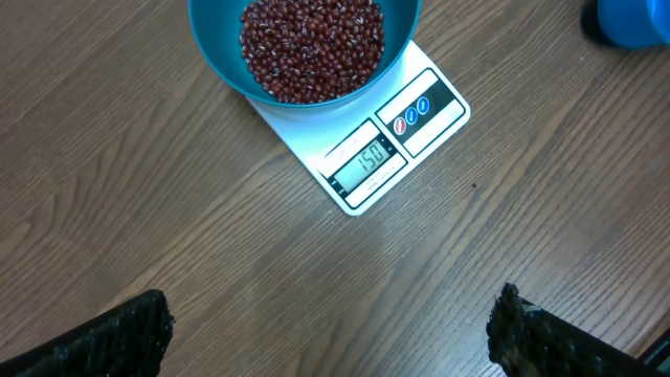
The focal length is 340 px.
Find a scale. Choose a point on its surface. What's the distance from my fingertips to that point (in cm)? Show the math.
Where the fingertips would meet: pixel (332, 309), depth ≈ 9.5 cm
Scale: pixel (359, 140), depth ≈ 31.4 cm
Forward = object depth - fingertip depth = 31.4 - 9.5 = 21.9 cm
Right of the fingertips ≈ 2.2 cm
Down from the fingertips ≈ -7.8 cm
Distance = sqrt(forward^2 + right^2 + down^2) = sqrt(21.9^2 + 2.2^2 + (-7.8)^2) = 23.4 cm
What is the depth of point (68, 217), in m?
0.343
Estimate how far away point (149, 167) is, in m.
0.344
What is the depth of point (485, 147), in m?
0.327
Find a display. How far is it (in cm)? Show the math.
Location: (373, 156)
Opposite edges: (340, 185), (383, 148)
Span in pixels = sqrt((383 - 340)^2 + (185 - 148)^2) = 57 px
Actual span ≈ 5.2 cm
Distance from the camera = focal length * actual span / span in pixels = 340 * 5.2 / 57 = 31.0 cm
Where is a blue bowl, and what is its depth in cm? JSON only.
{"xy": [215, 15], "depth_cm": 26.9}
